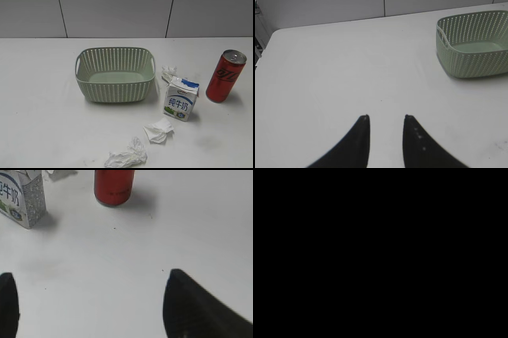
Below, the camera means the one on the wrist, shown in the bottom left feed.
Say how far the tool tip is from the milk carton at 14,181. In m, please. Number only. 0.280
